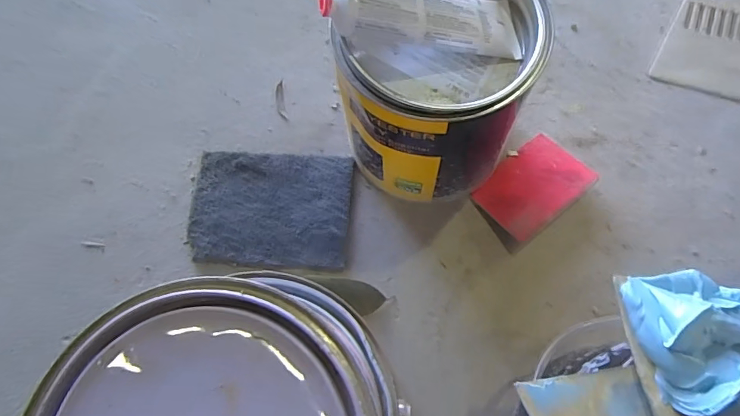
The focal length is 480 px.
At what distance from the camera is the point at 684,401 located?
9.15 inches

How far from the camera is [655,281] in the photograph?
0.26 metres

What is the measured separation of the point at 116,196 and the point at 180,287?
0.33m

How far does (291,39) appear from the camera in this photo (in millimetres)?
522

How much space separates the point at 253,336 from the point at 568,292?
0.32m

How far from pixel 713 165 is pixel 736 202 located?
0.131ft

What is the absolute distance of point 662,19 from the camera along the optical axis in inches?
20.01

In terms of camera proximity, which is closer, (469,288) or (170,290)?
(170,290)

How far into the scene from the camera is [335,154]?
0.47 meters

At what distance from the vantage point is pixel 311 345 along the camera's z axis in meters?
0.18

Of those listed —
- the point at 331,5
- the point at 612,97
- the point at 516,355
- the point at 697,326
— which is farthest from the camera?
the point at 612,97

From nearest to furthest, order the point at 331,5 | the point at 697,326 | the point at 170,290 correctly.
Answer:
the point at 170,290 < the point at 697,326 < the point at 331,5

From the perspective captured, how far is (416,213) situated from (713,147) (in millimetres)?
293

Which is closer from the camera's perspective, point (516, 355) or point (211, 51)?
point (516, 355)

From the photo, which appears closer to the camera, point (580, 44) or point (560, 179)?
point (560, 179)

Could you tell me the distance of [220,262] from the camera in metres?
0.44

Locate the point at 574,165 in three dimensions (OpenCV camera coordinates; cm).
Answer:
(19.2, -4.0, 44.7)

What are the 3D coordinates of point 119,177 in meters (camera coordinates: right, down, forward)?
(-0.249, -0.030, 0.472)

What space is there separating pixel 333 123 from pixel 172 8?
24.0 cm

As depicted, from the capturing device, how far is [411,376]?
1.311 ft

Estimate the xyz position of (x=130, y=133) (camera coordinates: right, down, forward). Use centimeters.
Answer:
(-24.5, -7.6, 48.6)

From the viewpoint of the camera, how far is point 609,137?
0.46 m

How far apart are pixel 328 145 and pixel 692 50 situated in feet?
1.28
